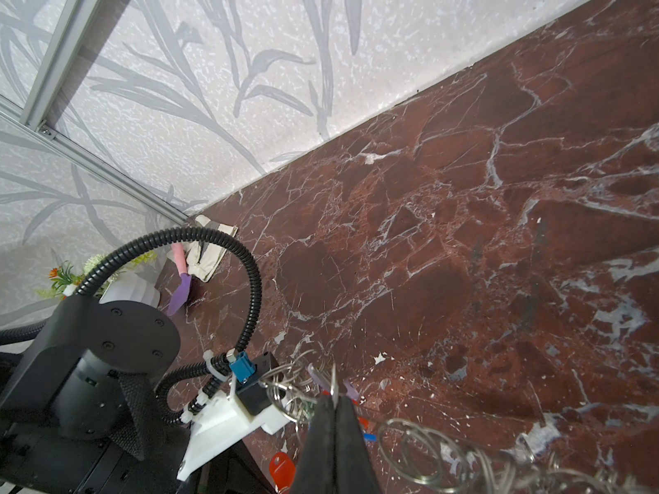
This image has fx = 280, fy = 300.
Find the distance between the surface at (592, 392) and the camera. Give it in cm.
18.7 cm

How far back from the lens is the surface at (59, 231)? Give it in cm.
69.7 cm

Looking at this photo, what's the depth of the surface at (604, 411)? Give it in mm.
180 mm

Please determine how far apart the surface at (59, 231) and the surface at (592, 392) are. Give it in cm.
100.1 cm

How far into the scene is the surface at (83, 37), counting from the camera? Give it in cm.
48.6 cm

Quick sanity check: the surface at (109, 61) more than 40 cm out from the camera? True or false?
True

